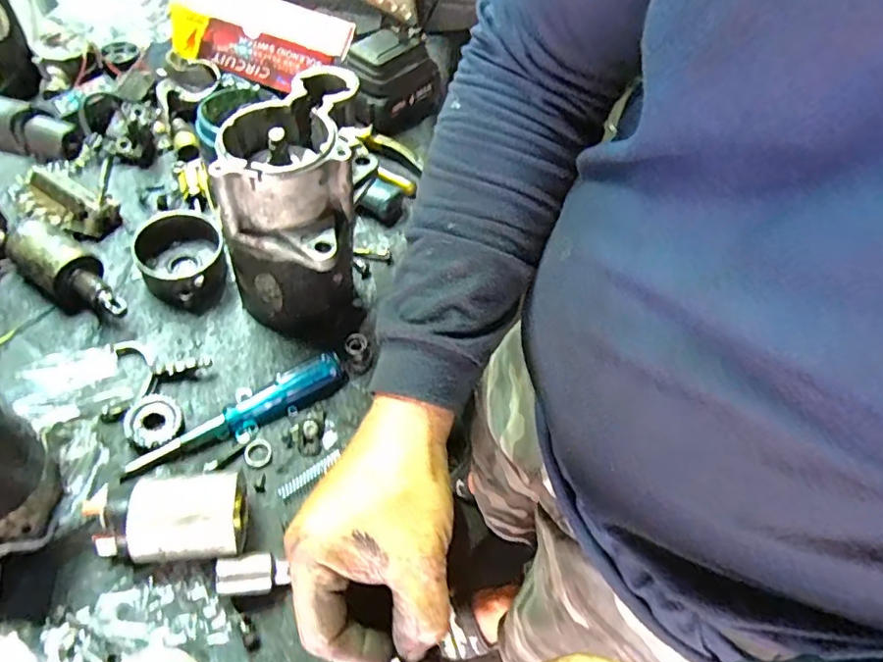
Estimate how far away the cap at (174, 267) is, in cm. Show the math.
Edges: (179, 209), (179, 309)
Real size across the line of sight: about 9.7 cm
Apparent size = 309 - 209 = 100 px
Focal length: about 550 px
Distance from the camera = focal length * real size / apparent size = 550 * 9.7 / 100 = 53.4 cm
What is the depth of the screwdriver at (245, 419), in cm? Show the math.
Edges: (122, 476), (343, 366)
Real size across the line of sight: about 20.3 cm
Apparent size = sqrt((343 - 122)^2 + (476 - 366)^2) = 247 px
Distance from the camera = focal length * real size / apparent size = 550 * 20.3 / 247 = 45.2 cm
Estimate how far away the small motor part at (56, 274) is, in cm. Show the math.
Edges: (16, 224), (118, 318)
Real size across the line of sight: about 12.8 cm
Apparent size = sqrt((118 - 16)^2 + (318 - 224)^2) = 139 px
Distance from the camera = focal length * real size / apparent size = 550 * 12.8 / 139 = 50.6 cm
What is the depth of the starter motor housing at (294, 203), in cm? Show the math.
Edges: (303, 70), (308, 341)
Real size across the line of sight: about 24.1 cm
Apparent size = sqrt((308 - 303)^2 + (341 - 70)^2) = 271 px
Distance from the camera = focal length * real size / apparent size = 550 * 24.1 / 271 = 48.9 cm
